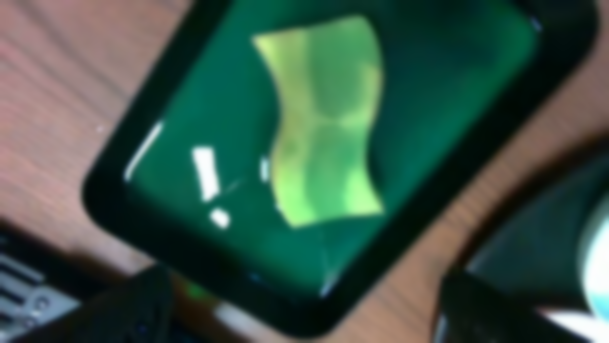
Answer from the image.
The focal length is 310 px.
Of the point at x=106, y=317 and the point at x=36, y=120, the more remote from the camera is the point at x=36, y=120.
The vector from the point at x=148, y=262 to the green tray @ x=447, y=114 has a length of 25.2cm.
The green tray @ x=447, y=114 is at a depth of 21.6cm.
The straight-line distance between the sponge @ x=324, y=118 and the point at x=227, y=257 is 13.2cm.
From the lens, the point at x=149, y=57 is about 20.1cm away.
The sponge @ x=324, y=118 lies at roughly 19.0cm from the camera.
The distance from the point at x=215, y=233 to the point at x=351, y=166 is 11.5cm.
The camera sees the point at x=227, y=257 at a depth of 23.9cm.
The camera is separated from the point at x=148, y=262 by 24.3cm.
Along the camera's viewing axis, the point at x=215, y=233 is 23.3cm out.
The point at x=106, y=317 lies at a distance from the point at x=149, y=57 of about 18.3cm.
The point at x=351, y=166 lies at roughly 19.7cm from the camera.
